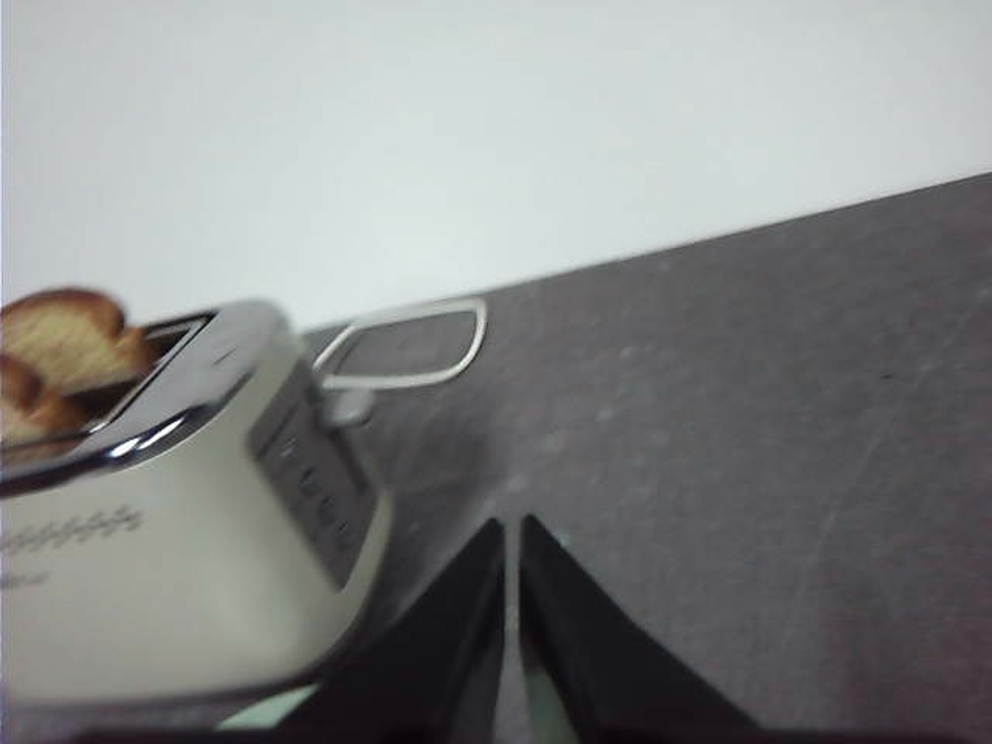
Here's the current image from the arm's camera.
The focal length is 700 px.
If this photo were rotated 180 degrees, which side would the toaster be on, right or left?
Right.
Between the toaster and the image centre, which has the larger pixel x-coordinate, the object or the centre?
The centre.
